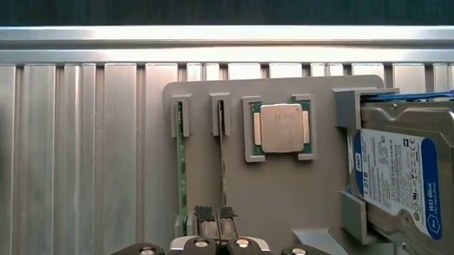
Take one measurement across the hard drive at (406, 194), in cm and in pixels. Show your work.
True size ≈ 10.0 cm
Endpoints: (406, 102), (406, 250)
Size in pixels = 250 - 102 = 148 px
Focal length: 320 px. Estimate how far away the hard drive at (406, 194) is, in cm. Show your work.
Depth = focal length × true size / size in pixels = 320 × 10.0 / 148 = 21.6 cm
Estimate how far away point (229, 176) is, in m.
0.30
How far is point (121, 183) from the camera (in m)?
0.31
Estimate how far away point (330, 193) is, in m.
0.30
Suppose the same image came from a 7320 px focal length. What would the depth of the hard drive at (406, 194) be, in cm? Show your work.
Depth = focal length × true size / size in pixels = 7320 × 10.0 / 148 = 494.6 cm
